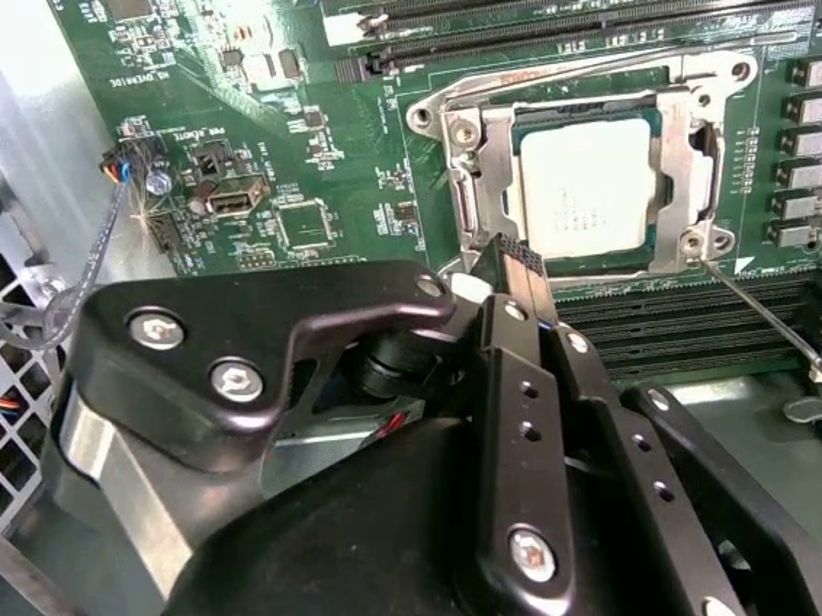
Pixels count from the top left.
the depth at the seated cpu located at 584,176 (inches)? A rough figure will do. 7 in
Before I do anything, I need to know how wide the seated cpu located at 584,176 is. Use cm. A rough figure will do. 4 cm
